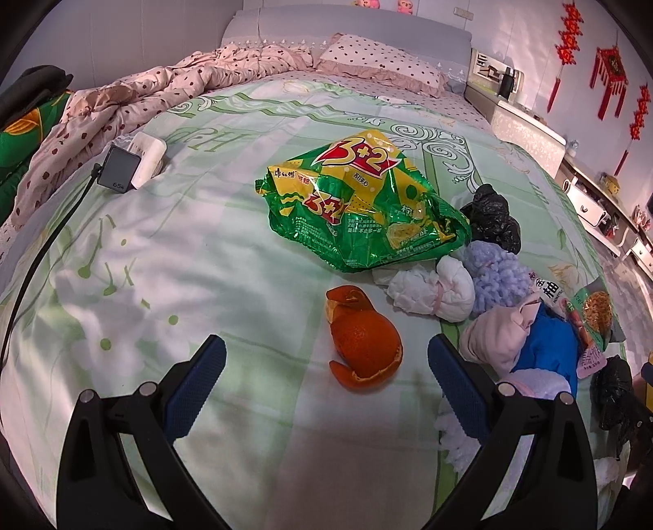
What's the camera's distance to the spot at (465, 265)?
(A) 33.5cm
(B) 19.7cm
(B) 19.7cm
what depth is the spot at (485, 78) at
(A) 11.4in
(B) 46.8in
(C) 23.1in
(B) 46.8in
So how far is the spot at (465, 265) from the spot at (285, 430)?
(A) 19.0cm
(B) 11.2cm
(A) 19.0cm
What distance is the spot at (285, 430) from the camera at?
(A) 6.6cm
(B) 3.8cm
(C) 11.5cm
(C) 11.5cm
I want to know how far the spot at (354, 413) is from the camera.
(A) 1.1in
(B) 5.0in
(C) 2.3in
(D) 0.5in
(B) 5.0in
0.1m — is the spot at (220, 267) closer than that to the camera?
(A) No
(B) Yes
(A) No
